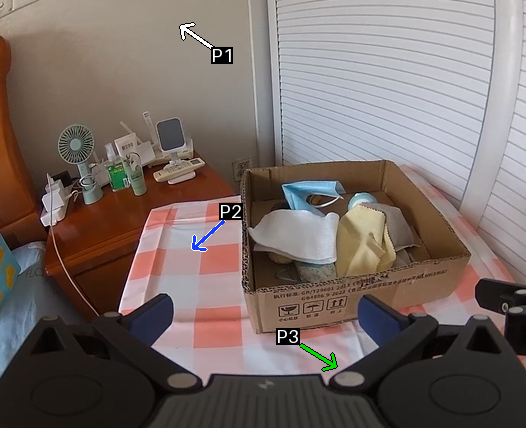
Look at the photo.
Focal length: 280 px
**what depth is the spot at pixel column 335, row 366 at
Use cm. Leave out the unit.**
25.4

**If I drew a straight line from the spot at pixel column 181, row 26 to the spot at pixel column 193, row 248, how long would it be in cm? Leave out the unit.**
74.3

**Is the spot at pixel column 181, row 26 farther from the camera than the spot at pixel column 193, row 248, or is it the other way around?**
spot at pixel column 181, row 26

